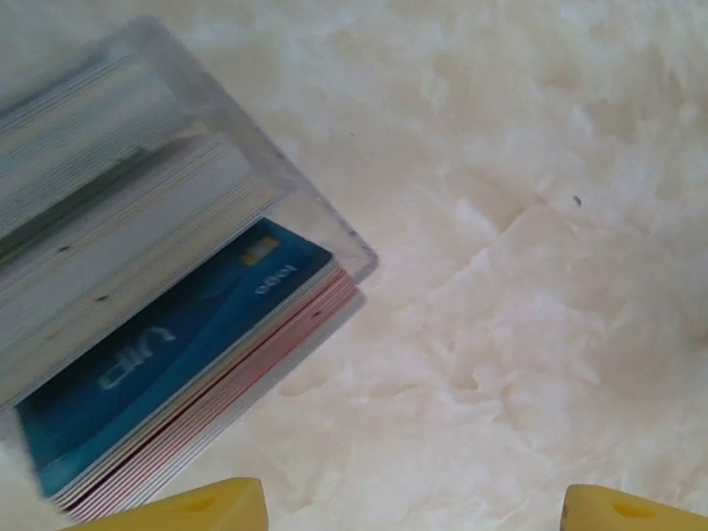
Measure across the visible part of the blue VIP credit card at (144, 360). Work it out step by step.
True size ≈ 8.4 cm
Edges: (31, 454), (296, 236)
Size in the image = √((296 − 31)² + (454 − 236)²) = 343 px
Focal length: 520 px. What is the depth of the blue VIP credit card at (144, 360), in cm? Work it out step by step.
Depth = focal length × true size ÷ size in the image = 520 × 8.4 ÷ 343 = 12.7 cm
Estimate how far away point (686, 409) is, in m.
0.282
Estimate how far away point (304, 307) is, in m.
0.132
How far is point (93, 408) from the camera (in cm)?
12.4
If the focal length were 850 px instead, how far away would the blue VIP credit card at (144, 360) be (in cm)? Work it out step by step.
Depth = focal length × true size ÷ size in the image = 850 × 8.4 ÷ 343 = 20.8 cm
